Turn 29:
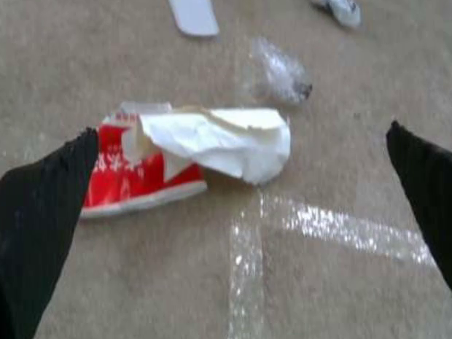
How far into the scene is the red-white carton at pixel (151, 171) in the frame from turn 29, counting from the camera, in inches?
17.0 inches.

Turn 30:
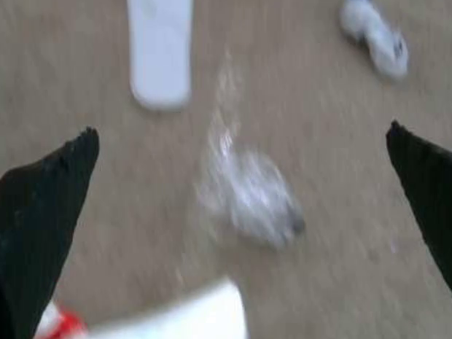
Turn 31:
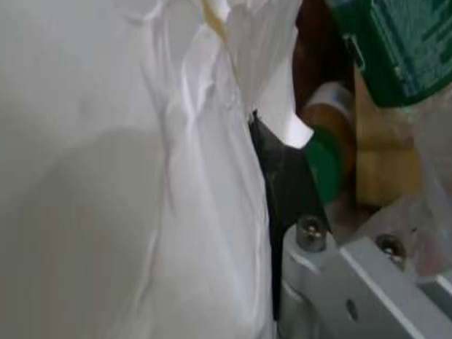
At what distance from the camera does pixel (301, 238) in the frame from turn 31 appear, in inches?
It's roughly 3.7 inches from the lens.

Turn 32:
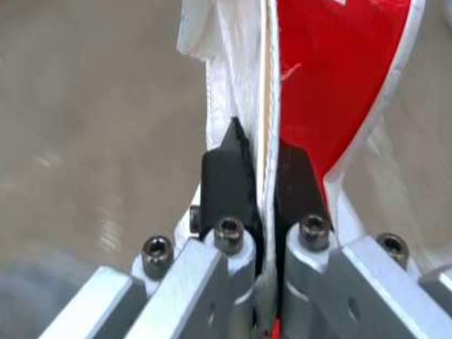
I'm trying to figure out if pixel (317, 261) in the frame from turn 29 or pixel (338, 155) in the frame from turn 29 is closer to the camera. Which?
Looks like pixel (317, 261) in the frame from turn 29.

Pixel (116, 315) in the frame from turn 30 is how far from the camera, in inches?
Close to 14.7 inches.

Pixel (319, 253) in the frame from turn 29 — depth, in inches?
The depth is 18.7 inches.

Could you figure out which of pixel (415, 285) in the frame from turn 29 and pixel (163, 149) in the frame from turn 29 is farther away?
Pixel (415, 285) in the frame from turn 29 is farther.

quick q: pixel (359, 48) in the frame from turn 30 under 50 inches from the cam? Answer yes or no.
Yes

